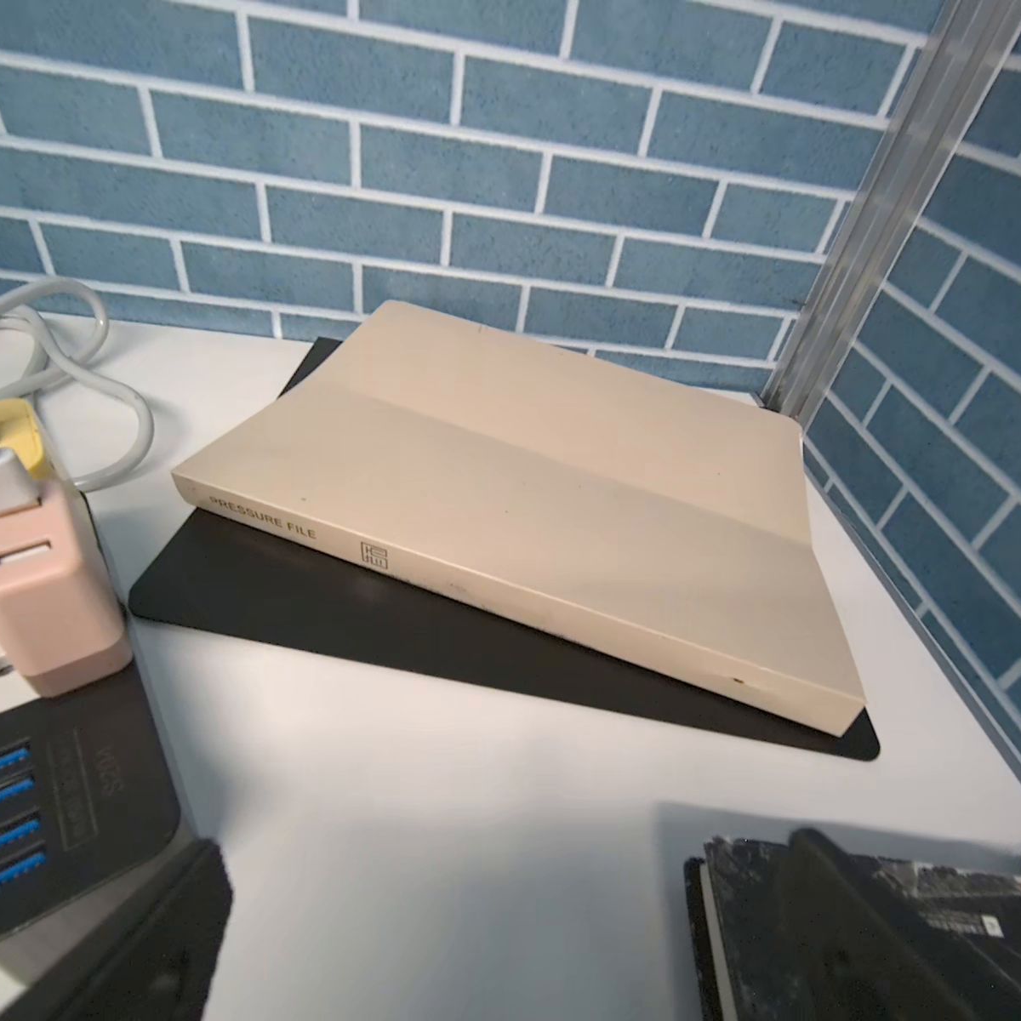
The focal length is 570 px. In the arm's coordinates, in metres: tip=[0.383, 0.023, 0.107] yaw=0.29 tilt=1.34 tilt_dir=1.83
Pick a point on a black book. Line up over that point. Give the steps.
Black book: pixel (989, 938)
Going straight down, the gripper lands at: (439, 1011)
Gap right in the picture: about 0.154 m
Gap up in the picture: about 0.015 m
Picture right, in the arm's axes = (cos(yaw), sin(yaw)) = (cos(0.29), sin(0.29)) = (0.958, 0.286)
Picture up, in the arm's axes = (-sin(yaw), cos(yaw)) = (-0.286, 0.958)
Move = gap right * picture right + gap up * picture up = 0.154 * (0.958, 0.286) + 0.015 * (-0.286, 0.958) = (0.143, 0.058) m
Target = tip + move = (0.383, 0.023) + (0.143, 0.058) = (0.526, 0.081) m
Length of the move = sqrt(0.143^2 + 0.058^2) = 0.154 m
Lined up to begin with (within 0.02 m)? 0.154 >= 0.02, so no
